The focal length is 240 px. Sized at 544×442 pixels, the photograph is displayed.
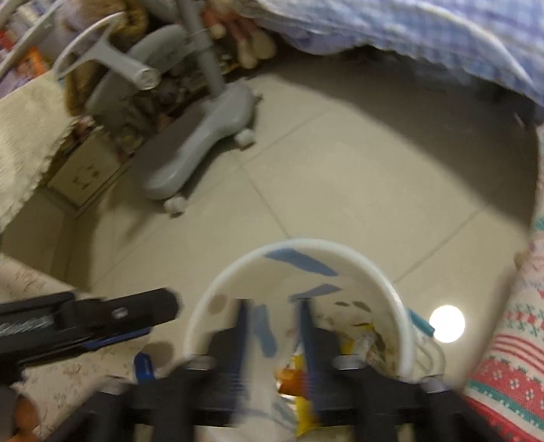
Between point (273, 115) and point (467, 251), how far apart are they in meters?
0.896

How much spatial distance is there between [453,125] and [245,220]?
709 mm

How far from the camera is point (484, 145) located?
554 mm

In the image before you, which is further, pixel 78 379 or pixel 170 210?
pixel 170 210

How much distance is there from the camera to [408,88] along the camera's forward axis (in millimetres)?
826

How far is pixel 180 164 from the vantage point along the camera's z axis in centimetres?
89.3

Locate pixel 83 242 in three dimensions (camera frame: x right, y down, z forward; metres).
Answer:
(-0.960, 0.103, 1.111)

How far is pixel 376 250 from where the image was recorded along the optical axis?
545 mm

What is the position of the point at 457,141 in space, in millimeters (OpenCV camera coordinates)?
(532, -230, 606)

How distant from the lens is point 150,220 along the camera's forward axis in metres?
0.961

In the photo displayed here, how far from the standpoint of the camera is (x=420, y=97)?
77.1cm

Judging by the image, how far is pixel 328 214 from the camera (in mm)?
655

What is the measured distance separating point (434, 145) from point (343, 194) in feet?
1.031

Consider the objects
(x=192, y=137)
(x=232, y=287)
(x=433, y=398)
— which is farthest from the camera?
(x=192, y=137)

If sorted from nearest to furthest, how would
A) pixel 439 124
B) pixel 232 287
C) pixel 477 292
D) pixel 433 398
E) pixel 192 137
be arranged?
pixel 433 398
pixel 232 287
pixel 477 292
pixel 439 124
pixel 192 137

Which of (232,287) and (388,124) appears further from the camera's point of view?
(388,124)

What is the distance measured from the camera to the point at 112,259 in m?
0.929

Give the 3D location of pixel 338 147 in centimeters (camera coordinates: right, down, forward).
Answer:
(20.6, -22.8, 78.6)

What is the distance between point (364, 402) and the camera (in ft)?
0.207

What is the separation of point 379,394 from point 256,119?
1156mm

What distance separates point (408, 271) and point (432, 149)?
0.378m

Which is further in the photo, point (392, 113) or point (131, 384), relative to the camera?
point (392, 113)

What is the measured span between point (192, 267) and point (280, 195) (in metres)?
0.325
